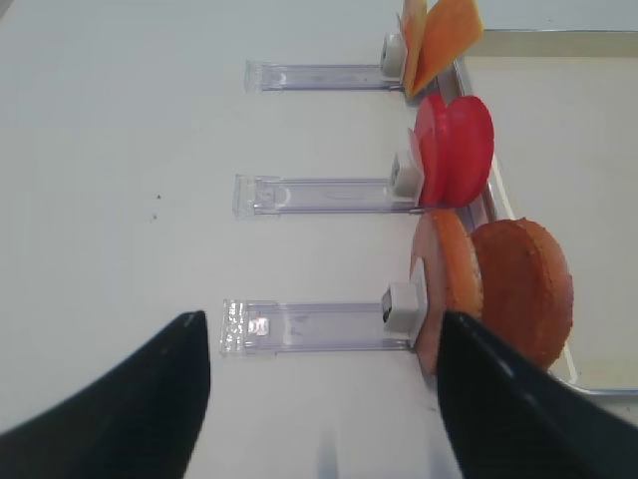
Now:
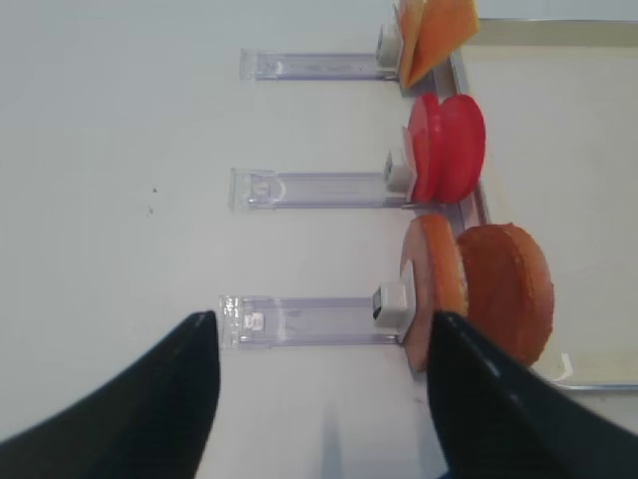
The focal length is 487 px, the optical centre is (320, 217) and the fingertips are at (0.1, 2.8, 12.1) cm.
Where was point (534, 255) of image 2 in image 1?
[550, 246]
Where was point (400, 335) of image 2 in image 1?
[411, 340]
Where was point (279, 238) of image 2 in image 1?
[284, 242]
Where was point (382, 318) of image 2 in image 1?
[392, 321]
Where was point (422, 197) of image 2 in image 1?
[430, 199]
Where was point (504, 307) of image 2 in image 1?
[521, 303]
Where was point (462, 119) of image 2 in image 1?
[469, 119]
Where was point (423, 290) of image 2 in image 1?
[435, 286]
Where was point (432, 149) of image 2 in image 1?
[439, 149]
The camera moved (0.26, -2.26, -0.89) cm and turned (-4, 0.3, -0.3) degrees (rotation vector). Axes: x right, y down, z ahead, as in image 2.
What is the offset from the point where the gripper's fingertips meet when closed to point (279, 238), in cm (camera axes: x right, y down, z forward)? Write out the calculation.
In image 1: (284, 242)
Lens distortion: small
With the camera's turn undone = (284, 242) rotated by (4, -0.3, 0.3) degrees = (281, 208)
Disparity in y = 208 - 238 = -30 px
Pixels from centre = 208 - 217 = -9 px
Depth = (focal length * move down - pixels from centre * move ahead) / disparity = (487 * (-2.26) - (-9) * (-0.89)) / (-30) = (-1100.62 - 8.01) / (-30) = -1108.63 / (-30) = 37.0 cm
Right of the camera = (x - centre x) * depth / focal length = (279 - 320) * 37.0 / 487 = -3.1 cm
Down from the camera = (y - centre y) * depth / focal length = (238 - 217) * 37.0 / 487 = 1.6 cm
Offset = (right, down, depth) - fingertips = (-3.1, 1.6, 37.0) - (0.1, 2.8, 12.1) = (-3.2, -1.2, 24.9) cm
Would the fingertips close on that exact spot? no
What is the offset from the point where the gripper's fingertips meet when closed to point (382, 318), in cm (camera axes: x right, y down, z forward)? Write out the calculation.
In image 1: (392, 321)
Lens distortion: small
With the camera's turn undone = (392, 321) rotated by (4, -0.3, 0.3) degrees = (388, 286)
Disparity in y = 286 - 318 = -32 px
Pixels from centre = 286 - 217 = 69 px
Depth = (focal length * move down - pixels from centre * move ahead) / disparity = (487 * (-2.26) - 69 * (-0.89)) / (-32) = (-1100.62 - (-61.41)) / (-32) = -1039.21 / (-32) = 32.5 cm
Right of the camera = (x - centre x) * depth / focal length = (382 - 320) * 32.5 / 487 = 4.1 cm
Down from the camera = (y - centre y) * depth / focal length = (318 - 217) * 32.5 / 487 = 6.7 cm
Offset = (right, down, depth) - fingertips = (4.1, 6.7, 32.5) - (0.1, 2.8, 12.1) = (4.0, 3.9, 20.4) cm
Would the fingertips close on that exact spot? no
